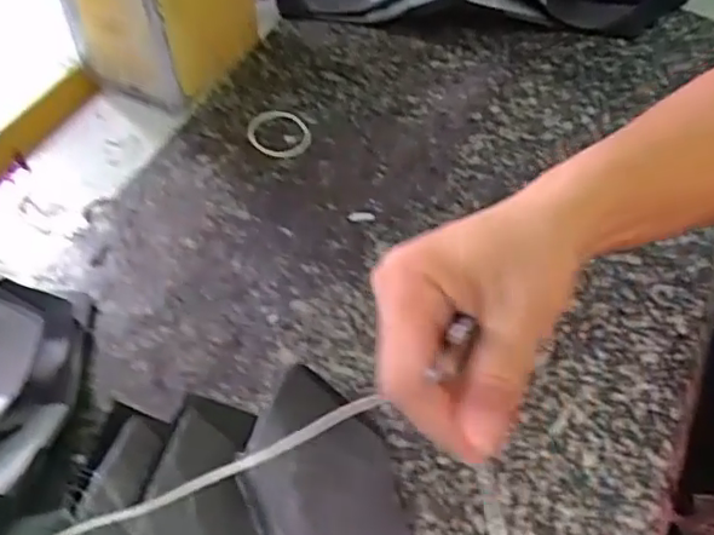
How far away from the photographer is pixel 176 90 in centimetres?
57.0

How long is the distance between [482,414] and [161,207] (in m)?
0.316

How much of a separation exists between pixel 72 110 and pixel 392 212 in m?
0.310

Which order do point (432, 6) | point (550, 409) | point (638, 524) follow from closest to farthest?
point (638, 524), point (550, 409), point (432, 6)

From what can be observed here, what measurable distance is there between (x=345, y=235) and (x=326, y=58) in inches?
7.48

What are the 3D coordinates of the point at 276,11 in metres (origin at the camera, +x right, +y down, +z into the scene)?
(-0.071, -0.226, 0.628)

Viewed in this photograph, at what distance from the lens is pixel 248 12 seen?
59.3cm

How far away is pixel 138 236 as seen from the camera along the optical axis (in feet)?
1.537

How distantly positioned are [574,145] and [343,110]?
0.560 ft

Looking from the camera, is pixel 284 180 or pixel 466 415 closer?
pixel 466 415

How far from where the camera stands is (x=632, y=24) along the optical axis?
1.828 feet

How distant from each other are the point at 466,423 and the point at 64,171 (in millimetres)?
427

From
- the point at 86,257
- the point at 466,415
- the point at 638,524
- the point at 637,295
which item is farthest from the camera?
the point at 86,257

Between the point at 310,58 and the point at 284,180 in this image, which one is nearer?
the point at 284,180

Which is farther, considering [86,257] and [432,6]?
[432,6]

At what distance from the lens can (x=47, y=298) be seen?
0.416m

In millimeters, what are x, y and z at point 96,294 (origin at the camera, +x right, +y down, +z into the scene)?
(-162, 17, 440)

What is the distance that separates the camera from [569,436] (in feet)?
1.179

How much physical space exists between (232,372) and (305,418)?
2.86 inches

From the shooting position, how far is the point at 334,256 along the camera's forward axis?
1.461 feet

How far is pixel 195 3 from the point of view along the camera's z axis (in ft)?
1.797

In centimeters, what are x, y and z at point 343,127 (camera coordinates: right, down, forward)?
(-1.0, -10.3, 52.4)

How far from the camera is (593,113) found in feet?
1.659
